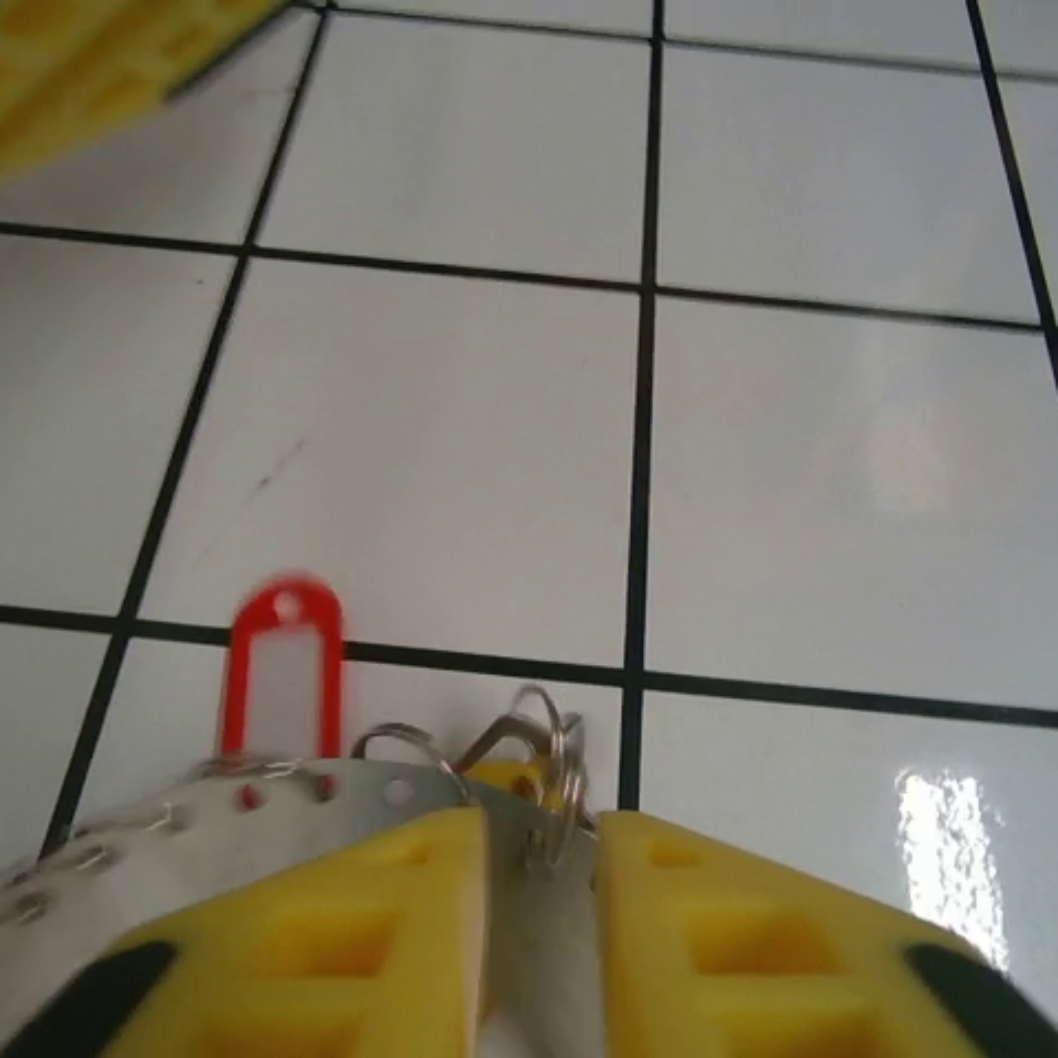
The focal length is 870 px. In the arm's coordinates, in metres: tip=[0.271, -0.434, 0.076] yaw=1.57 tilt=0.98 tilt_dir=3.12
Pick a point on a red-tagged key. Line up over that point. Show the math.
Red-tagged key: pixel (281, 673)
Where the gripper would land: (530, 901)
Offset right in the image ≈ -0.047 m
Offset up in the image ≈ 0.043 m
Image right, in the arm's axes = (cos(yaw), sin(yaw)) = (cos(1.57), sin(1.57)) = (0.001, 1.000)
Image up, in the arm's axes = (-sin(yaw), cos(yaw)) = (-1.000, 0.001)
Move = offset right · image right + offset up · image up = -0.047 · (0.001, 1.000) + 0.043 · (-1.000, 0.001) = (-0.043, -0.047) m
Goal = tip + move = (0.271, -0.434) + (-0.043, -0.047) = (0.228, -0.481) m
Distance to move = √((-0.043)² + (-0.047)²) = 0.064 m
Lined up before the move (within 0.02 m)? 0.064 ≥ 0.02, so no
